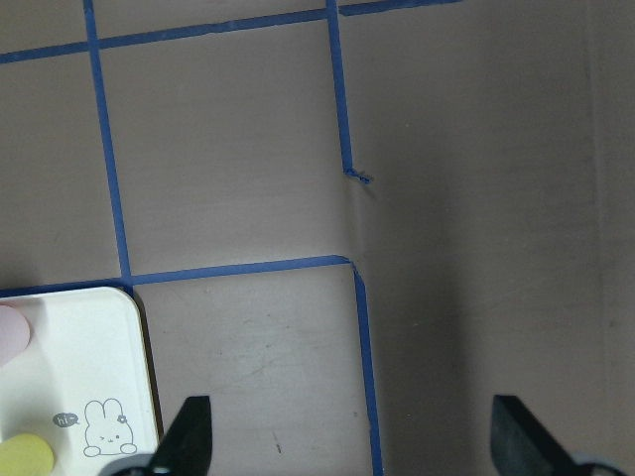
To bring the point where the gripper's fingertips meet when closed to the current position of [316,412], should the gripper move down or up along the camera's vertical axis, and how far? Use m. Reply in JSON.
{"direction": "down", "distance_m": 0.123}

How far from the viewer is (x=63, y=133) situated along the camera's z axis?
470 mm

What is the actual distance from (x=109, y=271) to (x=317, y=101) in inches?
10.92

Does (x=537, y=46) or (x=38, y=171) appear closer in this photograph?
(x=537, y=46)

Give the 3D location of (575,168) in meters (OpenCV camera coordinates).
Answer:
(0.248, -0.070, 0.446)

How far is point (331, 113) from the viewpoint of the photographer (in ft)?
1.489

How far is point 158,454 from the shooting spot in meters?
0.112

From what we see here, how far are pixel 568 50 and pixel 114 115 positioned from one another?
448 mm

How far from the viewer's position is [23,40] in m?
0.463

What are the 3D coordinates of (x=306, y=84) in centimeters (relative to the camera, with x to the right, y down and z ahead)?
(-1.4, -15.3, 45.3)

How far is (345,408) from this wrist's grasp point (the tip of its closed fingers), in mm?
342

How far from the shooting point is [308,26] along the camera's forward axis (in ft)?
1.467

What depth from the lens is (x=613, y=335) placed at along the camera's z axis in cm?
45.9

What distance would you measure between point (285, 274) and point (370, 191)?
0.395ft

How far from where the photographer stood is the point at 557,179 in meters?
0.448

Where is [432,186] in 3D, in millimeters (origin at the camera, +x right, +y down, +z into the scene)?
(111, -53, 455)

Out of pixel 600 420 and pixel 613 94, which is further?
pixel 600 420

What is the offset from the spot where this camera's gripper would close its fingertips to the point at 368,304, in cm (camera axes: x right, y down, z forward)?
(3.7, 0.9, 30.9)

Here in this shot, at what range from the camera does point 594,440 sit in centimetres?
47.0

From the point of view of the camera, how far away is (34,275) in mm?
486

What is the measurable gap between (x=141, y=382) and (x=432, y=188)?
1.190 ft

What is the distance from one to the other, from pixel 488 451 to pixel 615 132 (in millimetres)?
343

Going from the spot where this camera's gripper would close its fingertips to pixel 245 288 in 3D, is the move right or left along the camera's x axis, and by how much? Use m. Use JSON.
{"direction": "left", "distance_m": 0.089}

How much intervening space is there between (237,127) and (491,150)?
0.251 meters

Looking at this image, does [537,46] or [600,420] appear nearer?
[537,46]
